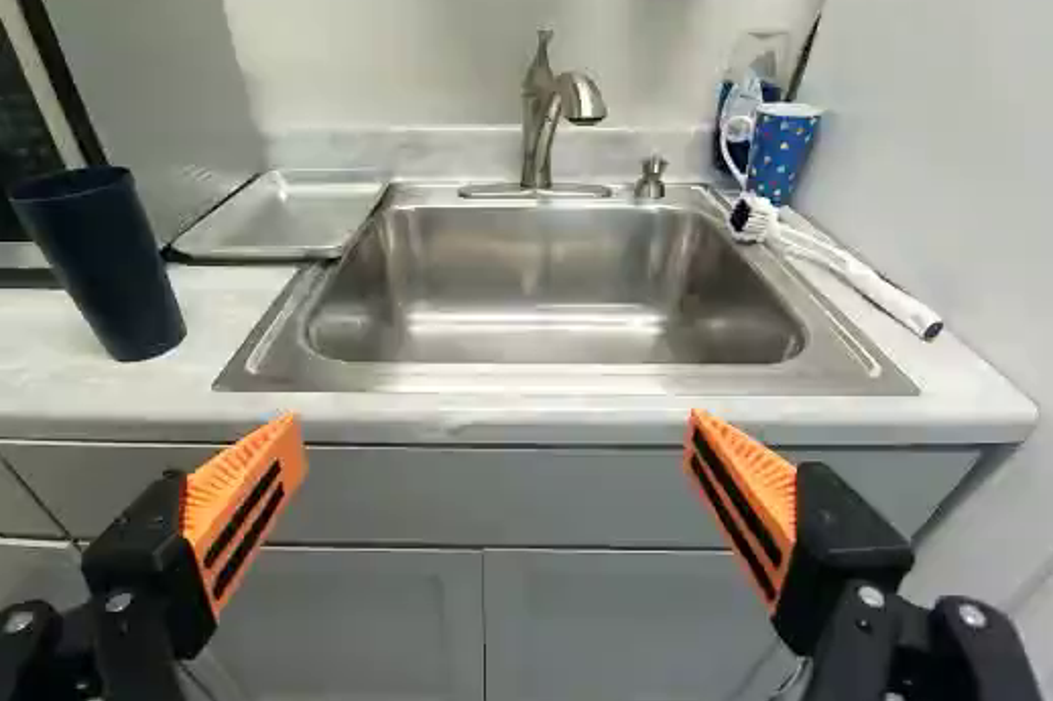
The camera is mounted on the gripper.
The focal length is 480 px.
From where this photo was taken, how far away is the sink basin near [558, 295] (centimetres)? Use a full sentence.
The distance between the lens and the sink basin near [558, 295] is 85.6 centimetres.

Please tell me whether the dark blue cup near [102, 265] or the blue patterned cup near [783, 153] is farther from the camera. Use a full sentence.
Checking the dark blue cup near [102, 265] against the blue patterned cup near [783, 153], the farther from the camera turns out to be the blue patterned cup.

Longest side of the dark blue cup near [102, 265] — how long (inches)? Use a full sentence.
Tip to tip, the dark blue cup near [102, 265] measures about 7.1 inches.

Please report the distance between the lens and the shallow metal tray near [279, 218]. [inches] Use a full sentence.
The distance from the camera to the shallow metal tray near [279, 218] is 29.4 inches.

